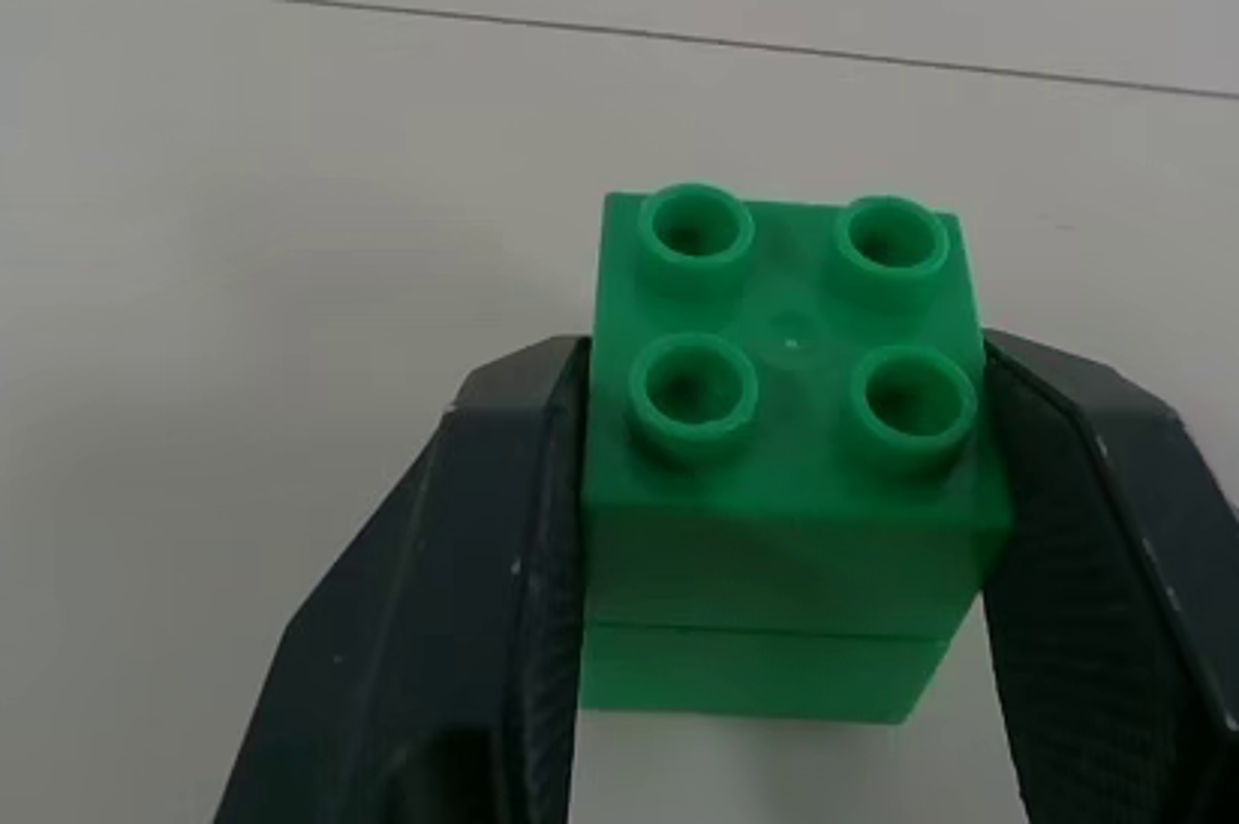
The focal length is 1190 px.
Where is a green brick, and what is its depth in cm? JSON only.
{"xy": [783, 449], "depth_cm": 8.6}
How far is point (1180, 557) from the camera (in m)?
0.07
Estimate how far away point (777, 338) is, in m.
0.09
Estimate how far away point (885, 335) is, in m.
0.09
